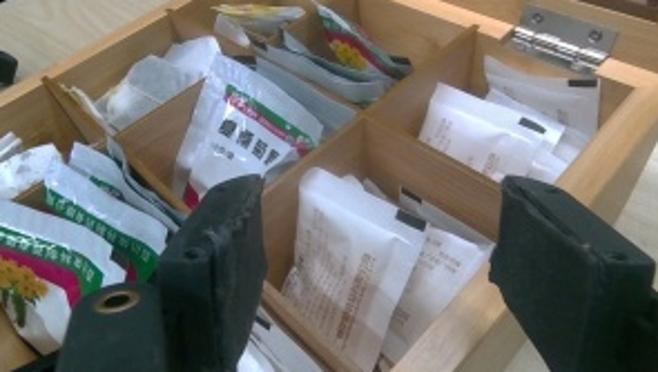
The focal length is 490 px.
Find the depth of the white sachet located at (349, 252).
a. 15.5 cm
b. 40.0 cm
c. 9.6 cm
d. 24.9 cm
a.
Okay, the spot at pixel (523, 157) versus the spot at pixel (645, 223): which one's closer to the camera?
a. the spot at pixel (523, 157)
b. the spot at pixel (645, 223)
a.
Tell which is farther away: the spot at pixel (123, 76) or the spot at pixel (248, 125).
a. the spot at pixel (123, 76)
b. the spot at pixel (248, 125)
a.
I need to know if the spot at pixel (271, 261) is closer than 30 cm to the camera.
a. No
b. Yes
b.
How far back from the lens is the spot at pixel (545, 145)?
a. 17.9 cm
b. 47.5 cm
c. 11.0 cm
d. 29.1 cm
a.
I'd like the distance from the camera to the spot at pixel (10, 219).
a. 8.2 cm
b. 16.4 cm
b.
